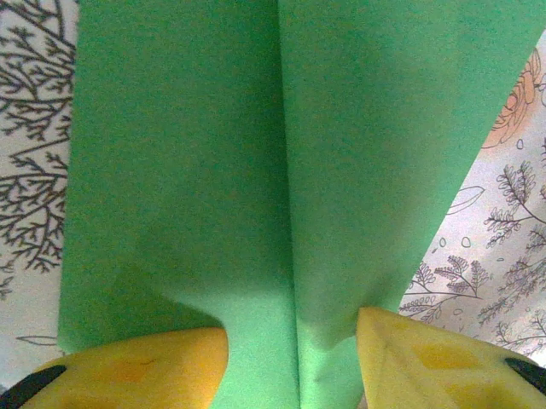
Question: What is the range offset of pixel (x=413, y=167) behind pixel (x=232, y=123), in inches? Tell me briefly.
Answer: by 0.8 inches

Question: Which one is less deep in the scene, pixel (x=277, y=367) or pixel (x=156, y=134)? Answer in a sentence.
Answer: That's pixel (x=156, y=134).

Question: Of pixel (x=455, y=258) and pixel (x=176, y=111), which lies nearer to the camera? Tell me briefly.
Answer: Going with pixel (x=176, y=111).

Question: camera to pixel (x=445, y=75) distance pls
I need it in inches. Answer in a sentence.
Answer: It's roughly 3.2 inches from the lens.

